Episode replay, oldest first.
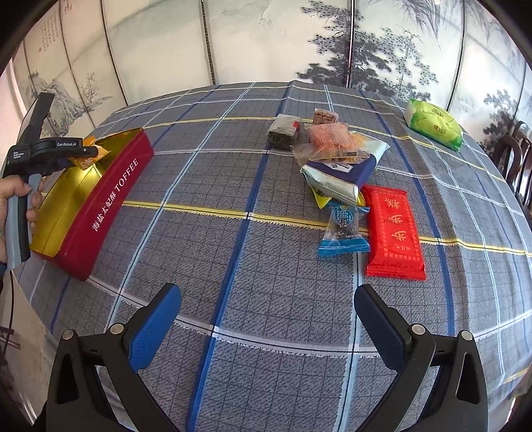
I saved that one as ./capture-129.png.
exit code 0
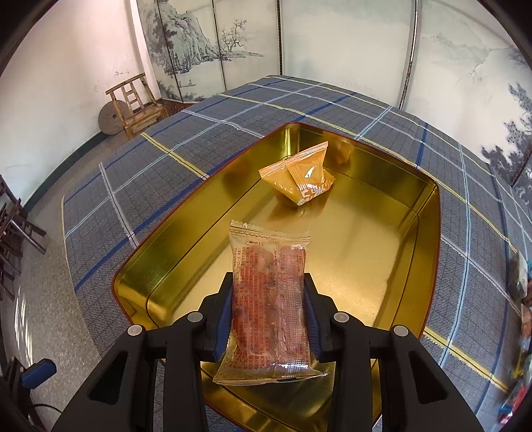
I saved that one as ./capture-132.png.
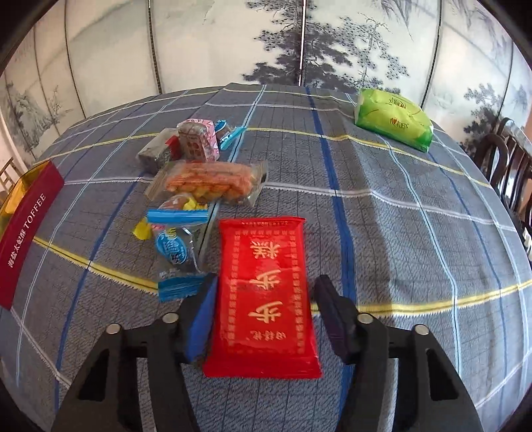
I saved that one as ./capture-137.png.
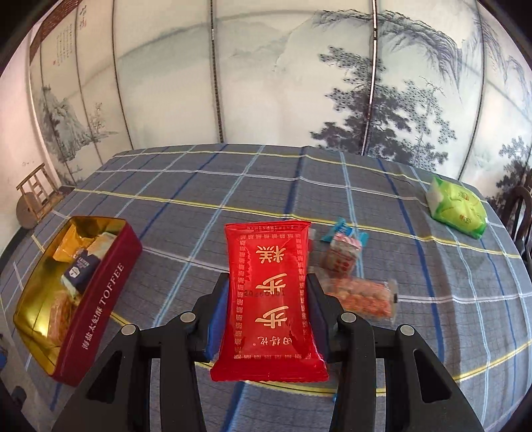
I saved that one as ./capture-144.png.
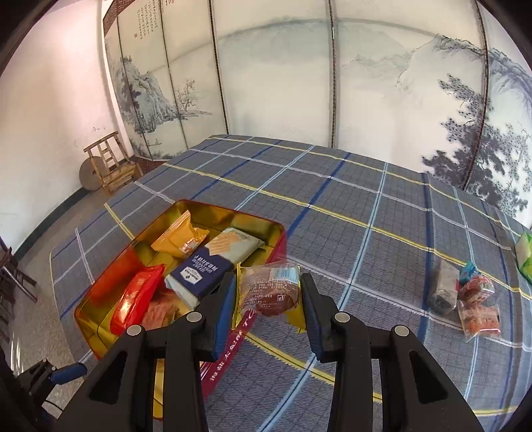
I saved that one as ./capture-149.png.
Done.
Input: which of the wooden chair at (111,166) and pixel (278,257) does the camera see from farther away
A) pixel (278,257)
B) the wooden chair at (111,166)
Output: B)
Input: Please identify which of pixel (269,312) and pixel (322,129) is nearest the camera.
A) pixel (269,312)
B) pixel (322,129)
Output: A)
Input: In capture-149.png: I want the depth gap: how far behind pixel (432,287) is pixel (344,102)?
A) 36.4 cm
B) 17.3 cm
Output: A)
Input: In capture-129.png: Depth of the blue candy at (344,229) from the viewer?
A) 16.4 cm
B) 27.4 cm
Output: A)
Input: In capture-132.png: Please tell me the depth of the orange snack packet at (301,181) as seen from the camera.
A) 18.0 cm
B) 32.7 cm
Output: A)
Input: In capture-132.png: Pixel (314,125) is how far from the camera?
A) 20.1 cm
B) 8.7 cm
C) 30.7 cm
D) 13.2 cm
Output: C)
